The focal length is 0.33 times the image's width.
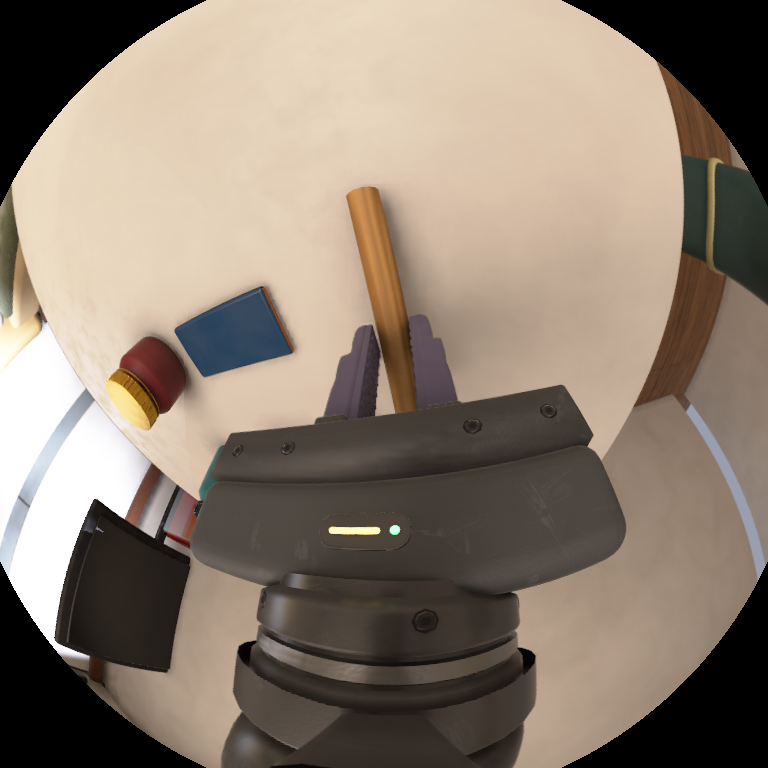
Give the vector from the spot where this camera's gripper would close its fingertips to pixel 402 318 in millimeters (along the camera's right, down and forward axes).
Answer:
(4, -8, -8)

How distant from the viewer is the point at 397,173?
0.405ft

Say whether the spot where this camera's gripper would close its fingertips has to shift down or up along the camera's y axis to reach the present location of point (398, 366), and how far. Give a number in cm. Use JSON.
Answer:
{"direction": "down", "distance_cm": 1.9}

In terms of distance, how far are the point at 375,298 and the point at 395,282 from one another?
1.5 centimetres

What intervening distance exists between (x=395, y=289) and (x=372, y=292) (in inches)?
0.52

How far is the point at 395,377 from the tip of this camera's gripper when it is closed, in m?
0.03

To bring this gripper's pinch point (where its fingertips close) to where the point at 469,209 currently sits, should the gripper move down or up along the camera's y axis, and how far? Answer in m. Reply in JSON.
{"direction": "up", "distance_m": 0.087}

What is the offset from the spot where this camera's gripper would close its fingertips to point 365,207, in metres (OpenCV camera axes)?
(-0.016, -0.069, -0.032)

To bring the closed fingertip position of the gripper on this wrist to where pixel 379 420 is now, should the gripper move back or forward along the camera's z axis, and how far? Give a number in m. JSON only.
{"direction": "back", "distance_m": 0.082}

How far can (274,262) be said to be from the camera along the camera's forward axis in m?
0.17

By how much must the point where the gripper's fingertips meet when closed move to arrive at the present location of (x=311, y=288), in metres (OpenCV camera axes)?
(-0.061, -0.043, 0.029)

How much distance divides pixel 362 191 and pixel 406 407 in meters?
0.13

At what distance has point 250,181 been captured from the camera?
0.12 m

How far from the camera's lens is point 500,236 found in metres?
0.14

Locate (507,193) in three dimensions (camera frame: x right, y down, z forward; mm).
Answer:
(83, -129, 124)

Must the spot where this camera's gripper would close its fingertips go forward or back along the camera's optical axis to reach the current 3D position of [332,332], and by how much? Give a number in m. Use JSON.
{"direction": "forward", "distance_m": 0.054}

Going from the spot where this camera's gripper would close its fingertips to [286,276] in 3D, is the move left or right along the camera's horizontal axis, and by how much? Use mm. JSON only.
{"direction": "left", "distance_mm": 80}

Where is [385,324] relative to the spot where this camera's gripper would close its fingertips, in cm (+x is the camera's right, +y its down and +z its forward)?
(-0.5, -0.4, -0.8)

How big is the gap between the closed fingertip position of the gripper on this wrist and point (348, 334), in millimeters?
66

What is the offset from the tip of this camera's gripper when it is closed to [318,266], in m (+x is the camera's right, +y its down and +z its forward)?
(-0.054, -0.056, 0.018)
